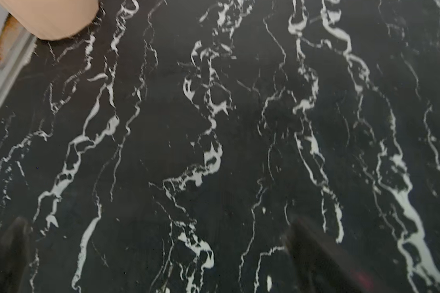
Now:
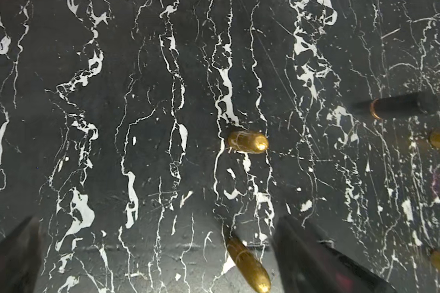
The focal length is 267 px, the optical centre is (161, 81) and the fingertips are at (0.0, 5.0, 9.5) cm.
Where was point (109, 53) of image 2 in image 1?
[230, 148]
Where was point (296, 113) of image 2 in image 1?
out of view
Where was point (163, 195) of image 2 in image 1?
out of view
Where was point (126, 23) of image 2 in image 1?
[251, 115]
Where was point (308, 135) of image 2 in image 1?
out of view
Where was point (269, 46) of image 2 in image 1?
out of view
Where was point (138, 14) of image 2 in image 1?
[265, 106]
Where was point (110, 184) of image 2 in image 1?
out of view
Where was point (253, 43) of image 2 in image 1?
out of view
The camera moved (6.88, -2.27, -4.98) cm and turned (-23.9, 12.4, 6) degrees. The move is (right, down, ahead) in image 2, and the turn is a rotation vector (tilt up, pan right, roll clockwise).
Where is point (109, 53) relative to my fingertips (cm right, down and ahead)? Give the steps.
Same point in image 1: (230, 148)
Lens distortion: small
Corrected for the turn = (230, 148) rotated by (23.9, -12.4, -6) degrees = (170, 30)
Parallax in x = 170 - 109 = 61 px
Pixels from centre = 170 - 161 = 9 px
Depth = (focal length * move right - pixels from centre * move ahead) / parallax = (267 * 6.88 - 9 * (-4.98)) / 61 = (1836.96 - (-44.82)) / 61 = 1881.78 / 61 = 30.8 cm
Right of the camera ≈ -6.1 cm
Down from the camera ≈ -3.0 cm
From the fingertips = (right, down, depth) - fingertips = (-6.1, -3.0, 30.8) - (0.0, 5.0, 9.5) = (-6.1, -8.0, 21.3) cm
Between the fingers? no
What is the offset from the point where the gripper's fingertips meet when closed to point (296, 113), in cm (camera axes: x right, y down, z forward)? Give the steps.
Same point in image 1: out of view, so can't triangulate
Estimated depth ≈ 30.2 cm
Right of the camera ≈ 15.2 cm
Down from the camera ≈ 3.4 cm
From the fingertips = (right, down, depth) - fingertips = (15.2, 3.4, 30.2) - (0.0, 5.0, 9.5) = (15.2, -1.6, 20.7) cm
Between the fingers? no
